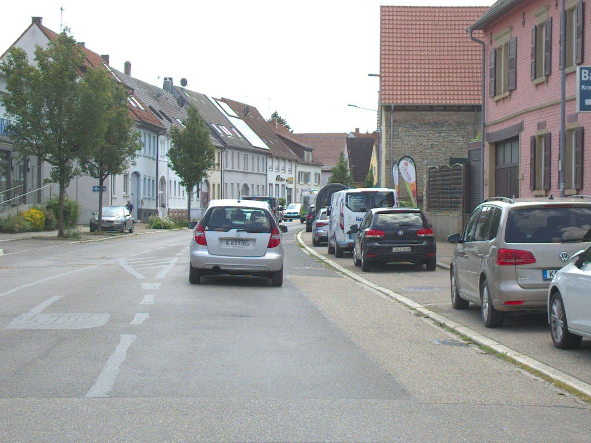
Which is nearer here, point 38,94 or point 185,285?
point 185,285

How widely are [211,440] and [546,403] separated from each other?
324 cm

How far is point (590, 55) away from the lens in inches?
1238

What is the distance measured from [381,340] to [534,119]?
78.6 feet

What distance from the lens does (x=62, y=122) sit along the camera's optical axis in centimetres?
5403

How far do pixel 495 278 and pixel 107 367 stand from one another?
6.67m

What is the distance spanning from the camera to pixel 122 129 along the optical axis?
2436 inches

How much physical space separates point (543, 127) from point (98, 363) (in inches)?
1033

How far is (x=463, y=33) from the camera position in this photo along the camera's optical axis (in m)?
73.0

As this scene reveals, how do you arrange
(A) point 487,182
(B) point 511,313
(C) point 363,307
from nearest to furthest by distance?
(B) point 511,313 < (C) point 363,307 < (A) point 487,182

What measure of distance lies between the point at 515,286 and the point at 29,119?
53999mm

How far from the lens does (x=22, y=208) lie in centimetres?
5849

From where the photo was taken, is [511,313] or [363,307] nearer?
[511,313]

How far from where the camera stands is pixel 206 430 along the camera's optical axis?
27.5 feet

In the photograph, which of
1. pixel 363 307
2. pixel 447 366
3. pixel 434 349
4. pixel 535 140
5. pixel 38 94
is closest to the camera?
pixel 447 366

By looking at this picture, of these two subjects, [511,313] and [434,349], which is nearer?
[434,349]

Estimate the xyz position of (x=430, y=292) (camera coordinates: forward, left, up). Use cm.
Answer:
(2155, -229, -120)

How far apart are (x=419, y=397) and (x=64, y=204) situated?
186 ft

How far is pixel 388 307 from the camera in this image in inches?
740

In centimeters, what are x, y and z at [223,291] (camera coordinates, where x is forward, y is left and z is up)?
(2085, 119, -115)

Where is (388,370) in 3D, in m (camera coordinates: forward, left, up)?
(11.68, -0.86, -1.37)

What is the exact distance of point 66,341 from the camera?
45.1ft

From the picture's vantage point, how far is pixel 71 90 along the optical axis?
178ft
